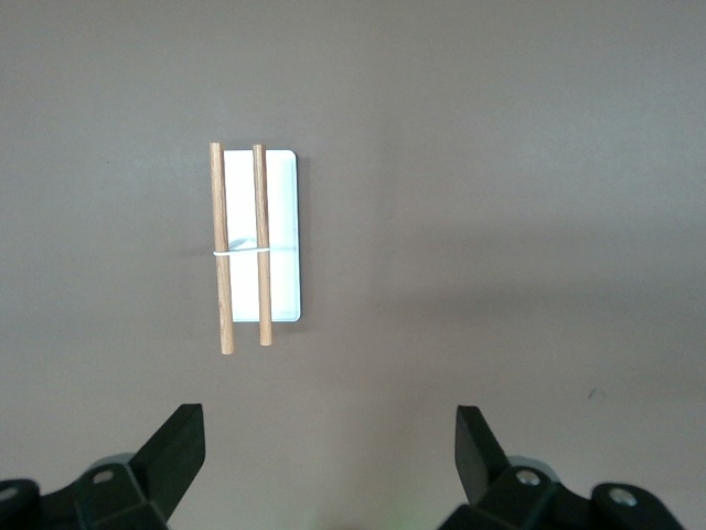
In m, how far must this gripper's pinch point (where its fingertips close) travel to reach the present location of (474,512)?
0.085

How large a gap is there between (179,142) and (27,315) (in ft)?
1.128

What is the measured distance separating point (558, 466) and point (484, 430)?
26.42 inches

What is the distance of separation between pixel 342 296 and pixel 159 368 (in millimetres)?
299

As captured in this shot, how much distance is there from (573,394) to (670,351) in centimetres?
16.0

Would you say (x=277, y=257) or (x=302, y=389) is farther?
(x=302, y=389)

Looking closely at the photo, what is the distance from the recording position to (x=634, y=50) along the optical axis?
573 mm

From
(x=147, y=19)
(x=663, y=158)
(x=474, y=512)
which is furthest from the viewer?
(x=663, y=158)

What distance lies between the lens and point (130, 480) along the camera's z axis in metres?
0.110

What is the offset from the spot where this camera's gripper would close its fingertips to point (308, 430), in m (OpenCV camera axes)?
(-0.064, 0.186, 0.498)

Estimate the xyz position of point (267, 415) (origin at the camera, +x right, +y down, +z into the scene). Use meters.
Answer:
(-0.137, 0.225, 0.657)

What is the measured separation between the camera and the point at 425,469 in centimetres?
67.5

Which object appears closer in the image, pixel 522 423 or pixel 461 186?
pixel 461 186

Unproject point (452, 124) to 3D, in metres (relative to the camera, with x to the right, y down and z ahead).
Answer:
(0.133, -0.200, 0.587)

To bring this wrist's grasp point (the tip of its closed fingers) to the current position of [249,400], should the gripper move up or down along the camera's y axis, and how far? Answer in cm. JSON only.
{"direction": "down", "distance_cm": 13.7}

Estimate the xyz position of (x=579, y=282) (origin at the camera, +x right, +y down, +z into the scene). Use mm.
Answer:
(329, 18, 627)

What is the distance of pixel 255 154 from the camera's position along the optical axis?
1.591 ft

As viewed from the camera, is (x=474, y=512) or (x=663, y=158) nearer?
(x=474, y=512)

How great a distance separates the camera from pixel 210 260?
0.616 metres

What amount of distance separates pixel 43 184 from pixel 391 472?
0.666 metres

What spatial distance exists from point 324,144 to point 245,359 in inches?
13.21

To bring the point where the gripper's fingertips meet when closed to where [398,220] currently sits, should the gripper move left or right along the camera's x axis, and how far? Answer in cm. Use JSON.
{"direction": "right", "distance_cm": 7.0}

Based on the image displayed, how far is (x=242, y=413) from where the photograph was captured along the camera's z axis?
2.153ft

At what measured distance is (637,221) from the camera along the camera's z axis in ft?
2.009

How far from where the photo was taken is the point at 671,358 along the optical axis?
64.8 centimetres

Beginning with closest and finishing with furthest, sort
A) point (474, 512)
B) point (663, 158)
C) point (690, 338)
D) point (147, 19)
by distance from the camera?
point (474, 512) < point (147, 19) < point (663, 158) < point (690, 338)

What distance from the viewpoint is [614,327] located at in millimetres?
639
